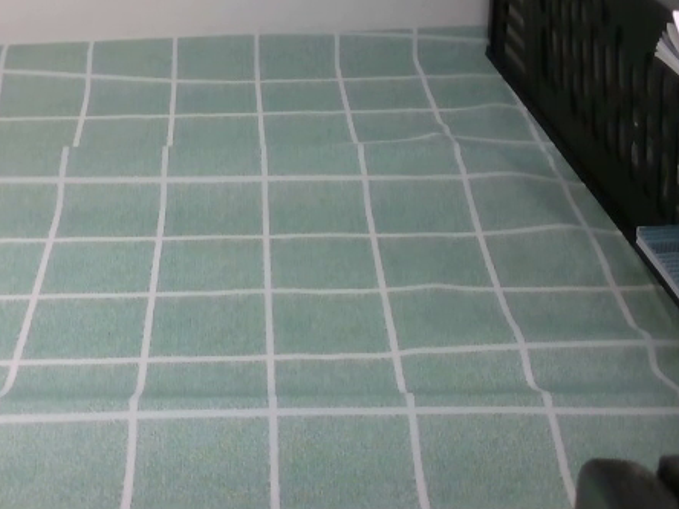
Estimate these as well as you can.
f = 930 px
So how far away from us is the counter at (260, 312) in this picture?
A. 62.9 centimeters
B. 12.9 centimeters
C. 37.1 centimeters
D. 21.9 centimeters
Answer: C.
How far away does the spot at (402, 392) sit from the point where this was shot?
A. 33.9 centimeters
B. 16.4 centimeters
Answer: A.
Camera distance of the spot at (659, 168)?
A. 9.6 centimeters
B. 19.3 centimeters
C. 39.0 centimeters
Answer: C.
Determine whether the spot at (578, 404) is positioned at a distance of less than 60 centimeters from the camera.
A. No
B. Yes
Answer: B.
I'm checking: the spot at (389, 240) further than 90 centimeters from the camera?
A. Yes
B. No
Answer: B.
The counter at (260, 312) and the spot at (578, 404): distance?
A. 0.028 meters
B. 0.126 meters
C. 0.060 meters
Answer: B.
